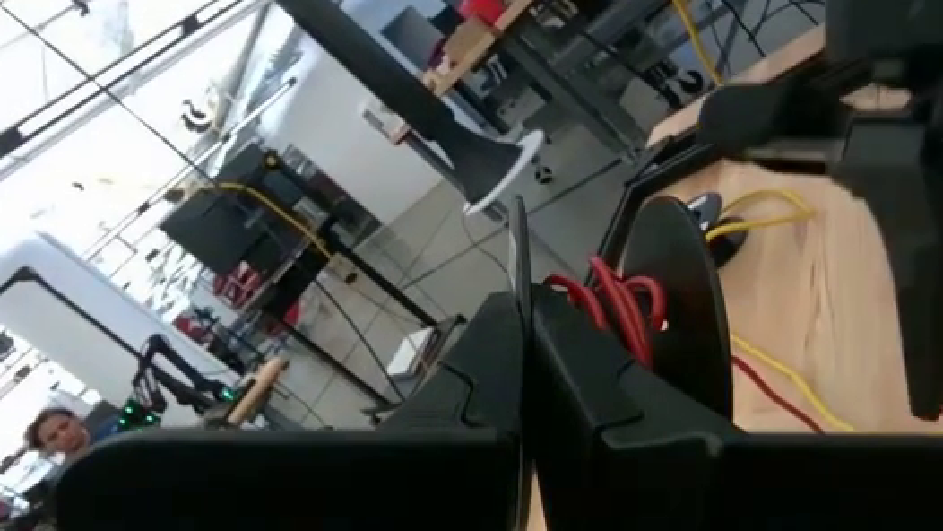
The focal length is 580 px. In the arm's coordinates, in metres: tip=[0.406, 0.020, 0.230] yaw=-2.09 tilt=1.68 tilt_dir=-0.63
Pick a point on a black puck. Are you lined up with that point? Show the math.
Black puck: pixel (692, 320)
Going straight down, the gripper lands: below the image
Offset right in the image ~ 0.021 m
Offset up in the image ~ 0.009 m
Image right, in the arm's axes = (cos(yaw), sin(yaw)) = (cos(-2.09), sin(-2.09)) = (-0.496, -0.868)
Image up, in the arm's axes = (-sin(yaw), cos(yaw)) = (0.868, -0.496)
Move = offset right * image right + offset up * image up = 0.021 * (-0.496, -0.868) + 0.009 * (0.868, -0.496) = (-0.003, -0.023) m
Goal = tip + move = (0.406, 0.020) + (-0.003, -0.023) = (0.403, -0.003) m
Distance to move = sqrt((-0.003)**2 + (-0.023)**2) = 0.023 m
Lined up (within 0.02 m)? 0.023 >= 0.02, so no
